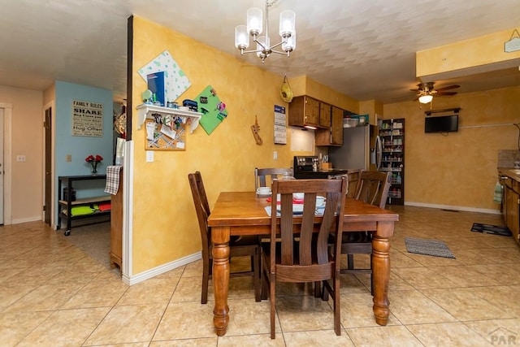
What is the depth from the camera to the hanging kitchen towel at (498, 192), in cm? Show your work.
Edge pixels: (498, 182), (496, 203)
Real span parallel to the image plane ≈ 37.7 cm
Span in pixels = √((498 - 496)² + (203 - 182)²) = 21 px
Focal length ≈ 260 px
Depth = focal length × real span / span in pixels = 260 × 37.7 / 21 = 466.8 cm
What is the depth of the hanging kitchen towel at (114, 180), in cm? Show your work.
Edge pixels: (115, 165), (110, 194)
Real span parallel to the image plane ≈ 29.1 cm
Span in pixels = √((115 - 110)² + (194 - 165)²) = 29 px
Depth = focal length × real span / span in pixels = 260 × 29.1 / 29 = 260.9 cm
